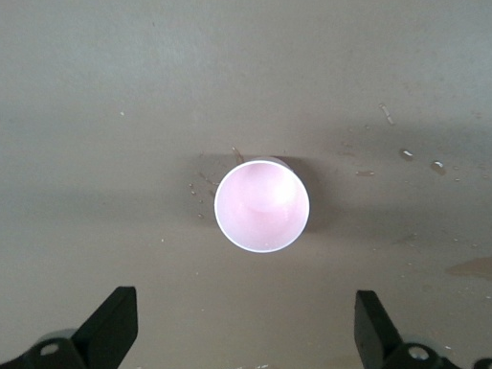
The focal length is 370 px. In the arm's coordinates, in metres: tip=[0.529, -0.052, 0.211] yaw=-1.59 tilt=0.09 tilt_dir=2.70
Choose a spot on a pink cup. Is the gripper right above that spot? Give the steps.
Pink cup: at (261, 203)
Where the gripper would land: (267, 194)
Offset right in the image: about -0.006 m
Offset up in the image: about -0.010 m
Image right, in the arm's axes = (cos(yaw), sin(yaw)) = (cos(-1.59), sin(-1.59)) = (-0.019, -1.000)
Image up, in the arm's axes = (-sin(yaw), cos(yaw)) = (1.000, -0.019)
Move = offset right * image right + offset up * image up = -0.006 * (-0.019, -1.000) + (-0.010) * (1.000, -0.019) = (-0.010, 0.006) m
Target = tip + move = (0.529, -0.052) + (-0.010, 0.006) = (0.519, -0.046) m
Length of the move = sqrt((-0.010)^2 + 0.006^2) = 0.012 m
Lined up (within 0.02 m)? 0.012 < 0.02, so yes
